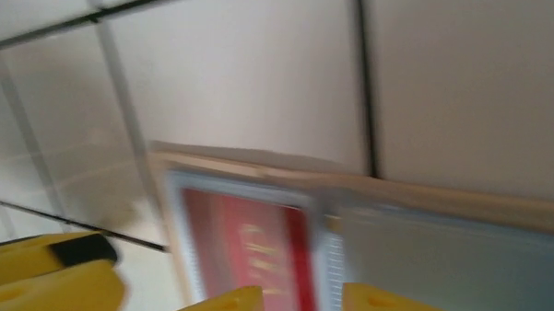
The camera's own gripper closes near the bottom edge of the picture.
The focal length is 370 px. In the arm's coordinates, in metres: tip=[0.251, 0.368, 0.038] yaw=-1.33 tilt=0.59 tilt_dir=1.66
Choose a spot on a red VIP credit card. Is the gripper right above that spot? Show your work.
Red VIP credit card: pixel (251, 242)
Going straight down, the gripper lands at: (330, 271)
Offset right in the image ≈ -0.029 m
Offset up in the image ≈ 0.001 m
Image right, in the arm's axes = (cos(yaw), sin(yaw)) = (cos(-1.33), sin(-1.33)) = (0.238, -0.971)
Image up, in the arm's axes = (-sin(yaw), cos(yaw)) = (0.971, 0.238)
Move = offset right × image right + offset up × image up = -0.029 × (0.238, -0.971) + 0.001 × (0.971, 0.238) = (-0.006, 0.028) m
Target = tip + move = (0.251, 0.368) + (-0.006, 0.028) = (0.245, 0.396) m
Length of the move = √((-0.006)² + 0.028²) = 0.029 m
Lined up (within 0.02 m)? 0.029 ≥ 0.02, so no
